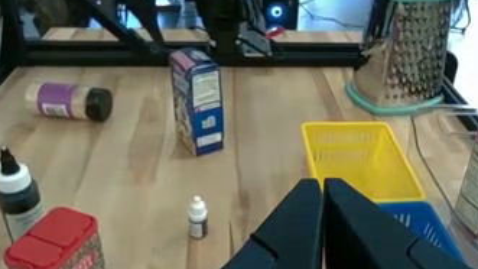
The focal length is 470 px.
camera-to-red carton at (55, 263) distance:
35.5 cm
the box at (194, 70) major axis length:
13.5 cm
the box at (194, 70) width across:
6.2 cm
